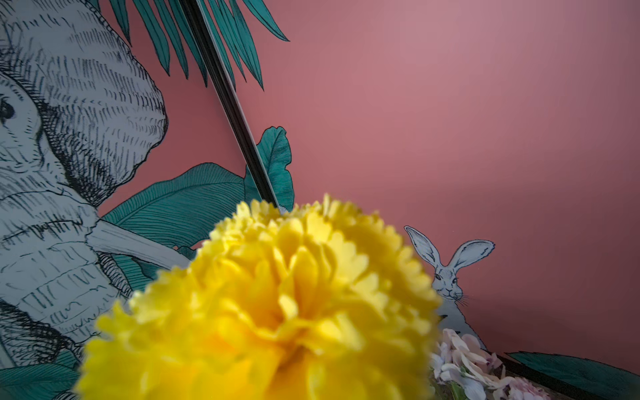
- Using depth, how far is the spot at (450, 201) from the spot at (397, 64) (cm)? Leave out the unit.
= 25.3
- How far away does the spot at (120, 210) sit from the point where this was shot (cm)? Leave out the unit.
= 49.4
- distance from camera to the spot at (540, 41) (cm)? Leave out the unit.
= 27.7
